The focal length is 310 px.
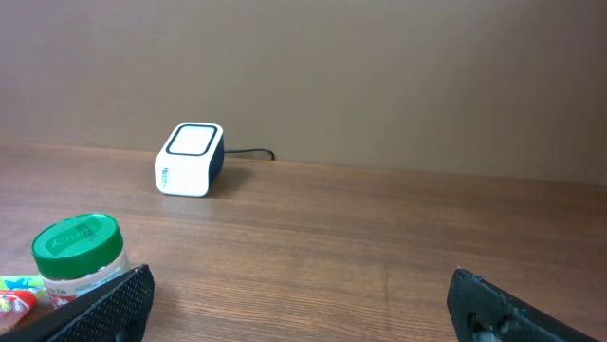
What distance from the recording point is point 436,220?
1.517 feet

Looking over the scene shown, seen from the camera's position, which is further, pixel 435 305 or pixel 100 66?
pixel 100 66

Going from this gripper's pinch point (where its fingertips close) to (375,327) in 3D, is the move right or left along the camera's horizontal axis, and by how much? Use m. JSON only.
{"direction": "right", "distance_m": 0.072}

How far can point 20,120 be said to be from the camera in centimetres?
66.8

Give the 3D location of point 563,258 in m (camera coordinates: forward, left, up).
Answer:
(0.394, -0.341, -0.115)

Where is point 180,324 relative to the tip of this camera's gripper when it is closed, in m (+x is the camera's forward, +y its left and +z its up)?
(0.194, 0.113, -0.111)

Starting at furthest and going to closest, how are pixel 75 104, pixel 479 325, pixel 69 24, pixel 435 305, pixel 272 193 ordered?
pixel 75 104
pixel 69 24
pixel 272 193
pixel 435 305
pixel 479 325

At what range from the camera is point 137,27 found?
0.56 meters

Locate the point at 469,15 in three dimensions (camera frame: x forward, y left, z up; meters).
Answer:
(0.498, -0.275, 0.252)

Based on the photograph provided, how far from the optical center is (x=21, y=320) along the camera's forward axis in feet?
0.93

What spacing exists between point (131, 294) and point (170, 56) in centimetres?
58.7

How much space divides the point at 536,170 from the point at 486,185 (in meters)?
0.12

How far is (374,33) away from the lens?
52.5cm

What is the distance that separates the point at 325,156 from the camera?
0.63 m

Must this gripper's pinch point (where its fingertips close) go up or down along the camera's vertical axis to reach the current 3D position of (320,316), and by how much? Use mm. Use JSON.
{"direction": "down", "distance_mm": 110}

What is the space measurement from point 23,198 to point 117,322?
56.1 cm

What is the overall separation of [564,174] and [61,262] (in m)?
0.80

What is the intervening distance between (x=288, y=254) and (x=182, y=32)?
1.446ft

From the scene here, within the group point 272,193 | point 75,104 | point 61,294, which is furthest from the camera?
point 75,104

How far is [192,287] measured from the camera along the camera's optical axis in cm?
33.0

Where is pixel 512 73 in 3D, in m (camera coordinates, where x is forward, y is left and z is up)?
(0.528, -0.368, 0.167)

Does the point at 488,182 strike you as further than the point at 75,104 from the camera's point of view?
No

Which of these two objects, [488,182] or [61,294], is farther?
[488,182]

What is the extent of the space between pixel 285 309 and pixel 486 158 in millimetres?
503

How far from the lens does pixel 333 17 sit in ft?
1.71

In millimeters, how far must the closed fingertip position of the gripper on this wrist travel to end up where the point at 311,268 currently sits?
280

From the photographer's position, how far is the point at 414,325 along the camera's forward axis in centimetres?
29.7
